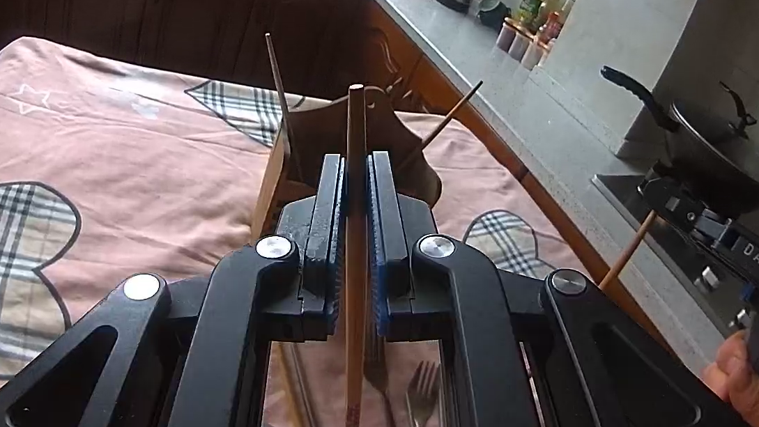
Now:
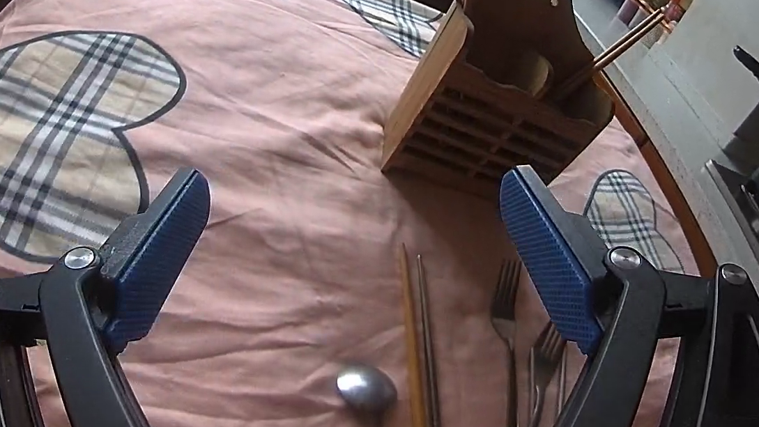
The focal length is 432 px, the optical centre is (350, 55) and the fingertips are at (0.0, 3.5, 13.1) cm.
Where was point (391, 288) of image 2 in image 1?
[269, 361]
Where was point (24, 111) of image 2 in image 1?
out of view
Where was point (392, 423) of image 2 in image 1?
out of view
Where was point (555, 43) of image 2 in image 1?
[380, 137]
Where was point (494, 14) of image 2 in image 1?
[316, 127]
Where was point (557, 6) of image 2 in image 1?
[375, 108]
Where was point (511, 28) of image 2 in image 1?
[335, 134]
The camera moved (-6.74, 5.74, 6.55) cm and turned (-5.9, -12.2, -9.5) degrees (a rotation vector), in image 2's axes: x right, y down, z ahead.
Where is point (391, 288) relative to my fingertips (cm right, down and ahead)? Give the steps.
Match in image 1: (269, 361)
Lens distortion: too large to triangulate
Depth ≈ 25.2 cm
Right of the camera ≈ 2.7 cm
Down from the camera ≈ 15.3 cm
From the fingertips = (right, down, depth) - fingertips = (2.7, 15.3, 25.2) - (0.0, 3.5, 13.1) = (2.7, 11.8, 12.1) cm
Between the fingers? no
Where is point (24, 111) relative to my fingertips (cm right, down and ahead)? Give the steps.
Match in image 1: out of view, so can't triangulate
Depth ≈ 22.6 cm
Right of the camera ≈ -21.9 cm
Down from the camera ≈ 3.8 cm
From the fingertips = (right, down, depth) - fingertips = (-21.9, 3.8, 22.6) - (0.0, 3.5, 13.1) = (-21.9, 0.3, 9.5) cm
Between the fingers? no
